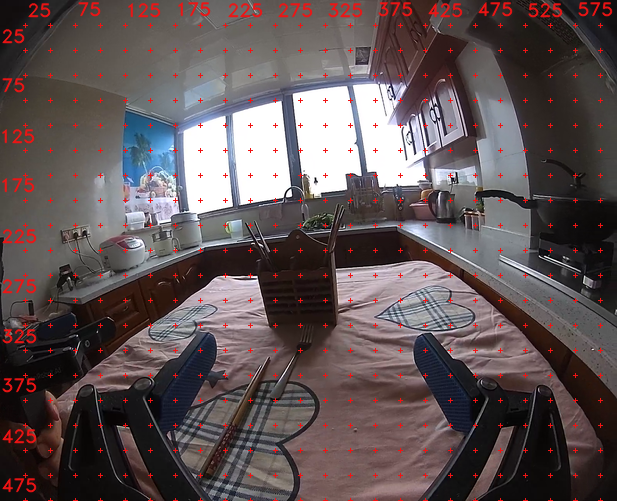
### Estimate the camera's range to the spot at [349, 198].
1.85 metres

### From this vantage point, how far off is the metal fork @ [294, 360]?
0.35 metres

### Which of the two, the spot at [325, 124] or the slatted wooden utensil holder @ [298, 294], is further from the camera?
the spot at [325, 124]

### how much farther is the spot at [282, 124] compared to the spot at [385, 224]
0.49 metres

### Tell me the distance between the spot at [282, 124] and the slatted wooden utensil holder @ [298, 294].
2.26 metres

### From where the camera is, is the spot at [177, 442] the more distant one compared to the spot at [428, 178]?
no

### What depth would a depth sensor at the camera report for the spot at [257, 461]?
0.17 metres

